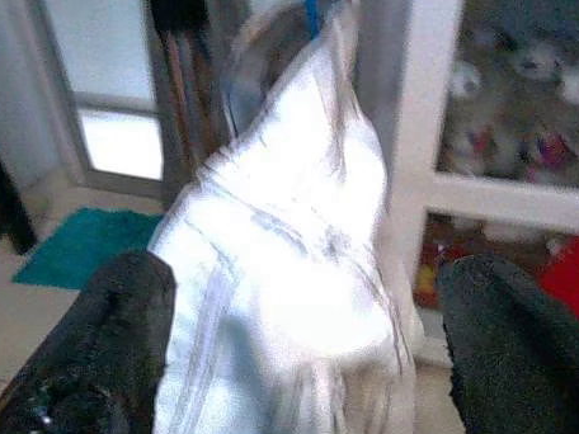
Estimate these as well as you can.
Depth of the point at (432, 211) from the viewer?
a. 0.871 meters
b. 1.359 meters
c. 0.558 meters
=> a.
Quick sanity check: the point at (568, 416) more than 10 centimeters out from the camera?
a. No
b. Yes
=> a.
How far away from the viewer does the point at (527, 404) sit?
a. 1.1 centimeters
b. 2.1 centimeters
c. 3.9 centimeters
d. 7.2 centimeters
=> d.
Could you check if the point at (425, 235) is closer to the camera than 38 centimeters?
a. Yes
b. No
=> b.
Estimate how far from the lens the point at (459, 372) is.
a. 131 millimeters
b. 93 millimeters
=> b.
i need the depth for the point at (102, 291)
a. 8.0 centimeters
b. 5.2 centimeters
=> a.
